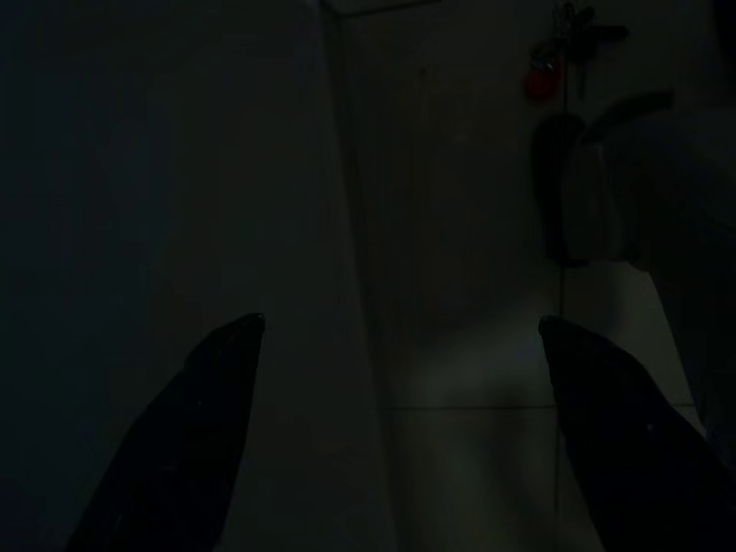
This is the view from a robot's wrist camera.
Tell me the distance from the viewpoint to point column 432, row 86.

roughly 57.3 cm

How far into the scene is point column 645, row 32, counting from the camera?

roughly 52.0 cm

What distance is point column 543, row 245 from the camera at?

roughly 62.6 cm

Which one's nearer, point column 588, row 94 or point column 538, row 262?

point column 588, row 94

